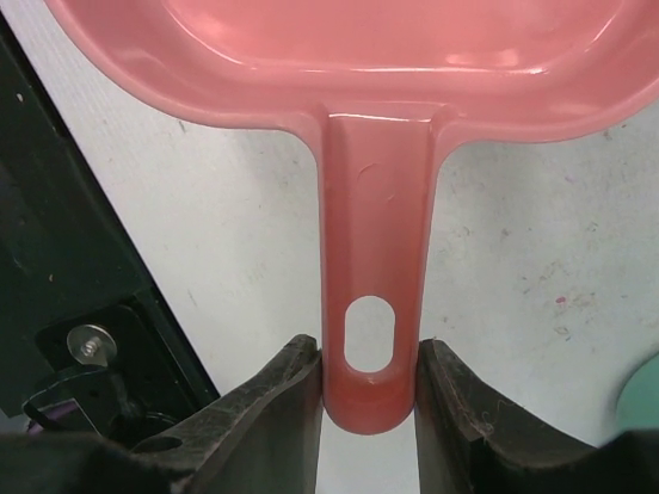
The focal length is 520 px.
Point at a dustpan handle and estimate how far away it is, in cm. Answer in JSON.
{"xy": [376, 164], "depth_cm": 11.3}
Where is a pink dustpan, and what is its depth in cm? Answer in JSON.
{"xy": [390, 78], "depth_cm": 12.2}
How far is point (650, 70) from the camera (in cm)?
10.6
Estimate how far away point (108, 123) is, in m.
0.261
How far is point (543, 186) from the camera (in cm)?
26.9
